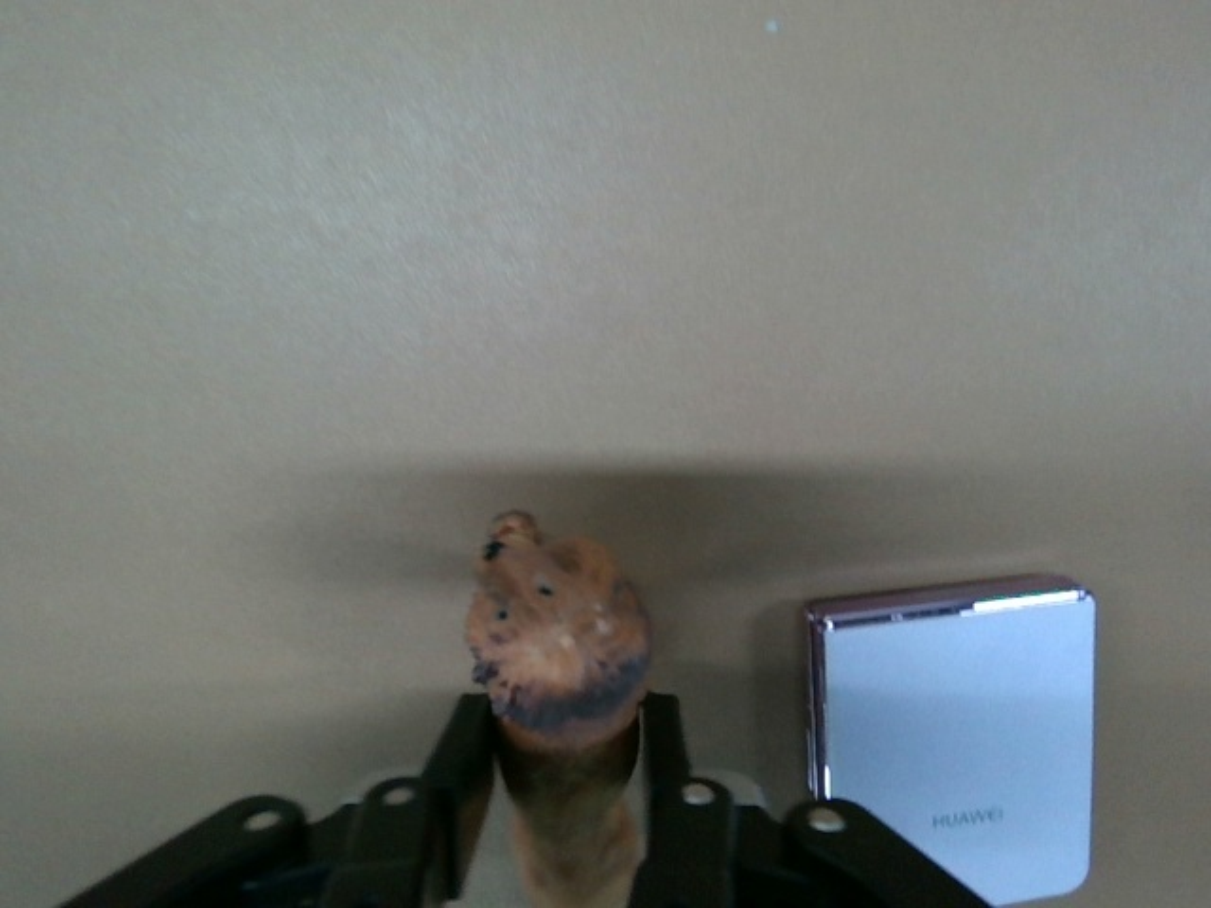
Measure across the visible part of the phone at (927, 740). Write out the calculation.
True size: about 7.6 cm
Endpoints: (808, 740), (1094, 740)
Apparent size = 1094 - 808 = 286 px
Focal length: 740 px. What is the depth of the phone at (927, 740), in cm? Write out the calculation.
Depth = focal length * true size / apparent size = 740 * 7.6 / 286 = 19.7 cm
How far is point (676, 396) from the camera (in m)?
0.187
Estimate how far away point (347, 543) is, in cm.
18.6
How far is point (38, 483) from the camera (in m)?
0.178
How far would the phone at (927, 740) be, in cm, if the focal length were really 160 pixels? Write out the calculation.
Depth = focal length * true size / apparent size = 160 * 7.6 / 286 = 4.3 cm
